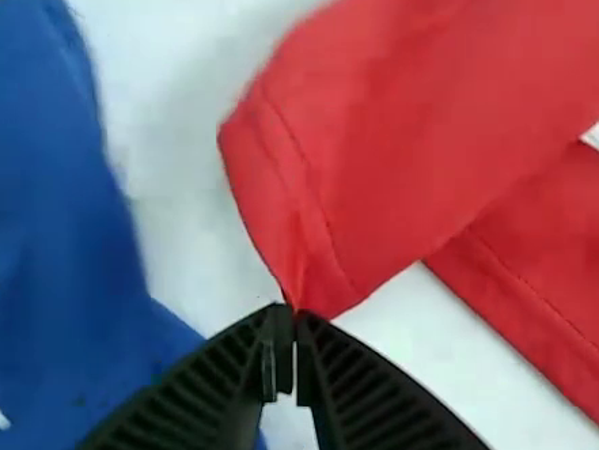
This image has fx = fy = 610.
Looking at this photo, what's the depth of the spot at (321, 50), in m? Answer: Roughly 0.160 metres
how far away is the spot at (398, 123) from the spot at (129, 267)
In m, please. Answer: Roughly 0.089 metres
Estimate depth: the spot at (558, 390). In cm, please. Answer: Roughly 19.2 centimetres
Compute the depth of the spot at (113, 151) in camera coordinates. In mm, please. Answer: Roughly 187 millimetres
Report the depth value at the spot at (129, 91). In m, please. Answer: Roughly 0.183 metres
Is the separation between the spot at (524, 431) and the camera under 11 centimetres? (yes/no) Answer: No
